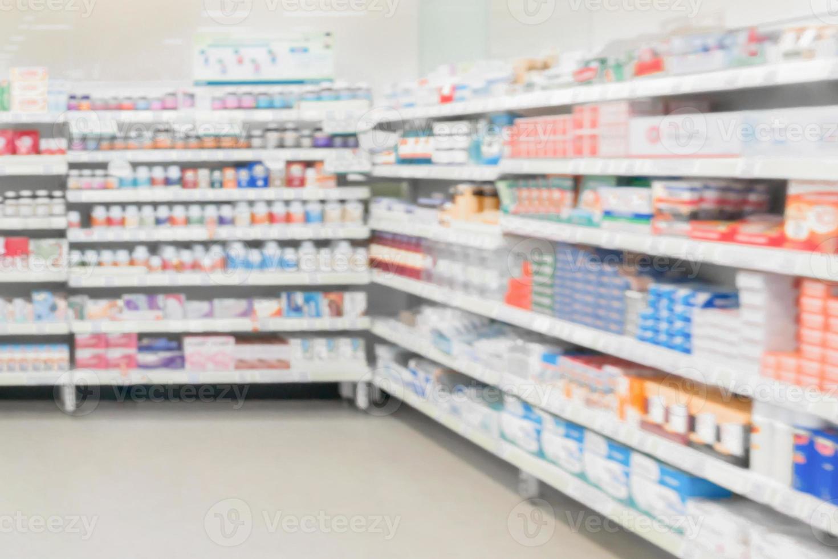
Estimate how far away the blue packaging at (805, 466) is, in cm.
306.6
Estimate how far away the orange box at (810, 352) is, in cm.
308.6
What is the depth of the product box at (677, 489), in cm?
375.2
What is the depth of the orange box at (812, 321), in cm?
308.4
